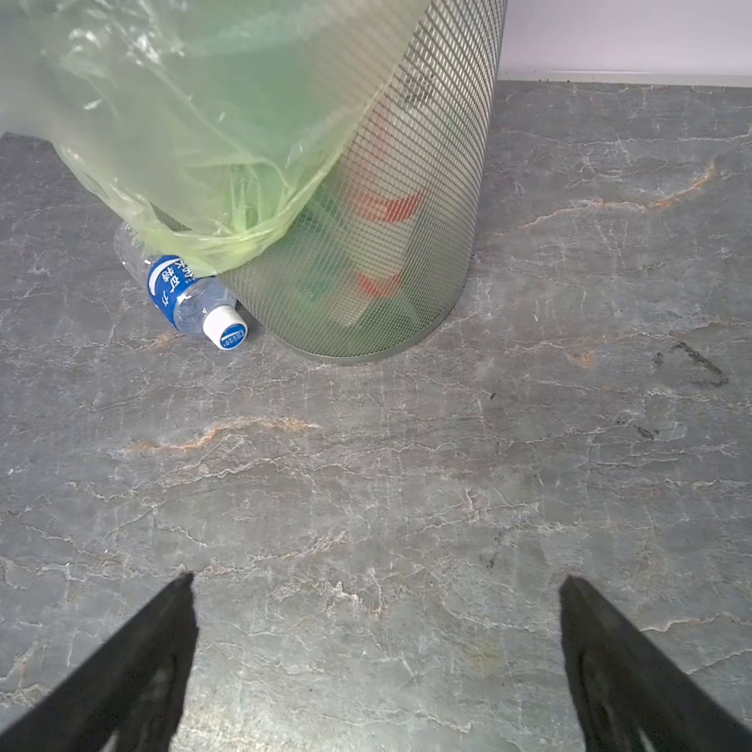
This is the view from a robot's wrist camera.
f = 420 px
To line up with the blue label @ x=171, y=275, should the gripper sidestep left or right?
Left.

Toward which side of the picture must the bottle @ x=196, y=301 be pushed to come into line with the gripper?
Right.

